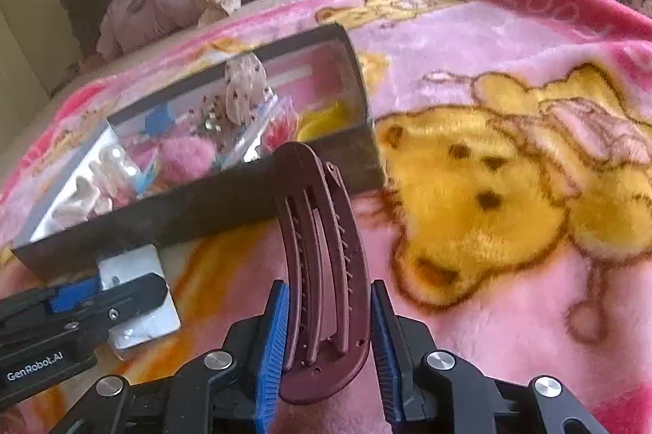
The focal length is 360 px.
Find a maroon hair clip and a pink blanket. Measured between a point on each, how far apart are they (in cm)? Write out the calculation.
Maroon hair clip: pixel (309, 194), depth ≈ 14.2 cm
Pink blanket: pixel (584, 215), depth ≈ 13.7 cm
Offset across the image ≈ 12.7 cm
Depth offset = 14.2 - 13.7 = 0.5 cm
Distance = sqrt(offset across the image^2 + depth offset^2) = sqrt(12.7^2 + 0.5^2) = 12.7 cm
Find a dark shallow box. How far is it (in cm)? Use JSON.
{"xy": [218, 202], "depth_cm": 18.9}
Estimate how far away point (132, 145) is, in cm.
36.8
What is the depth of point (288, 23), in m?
0.558
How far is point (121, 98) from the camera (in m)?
0.576
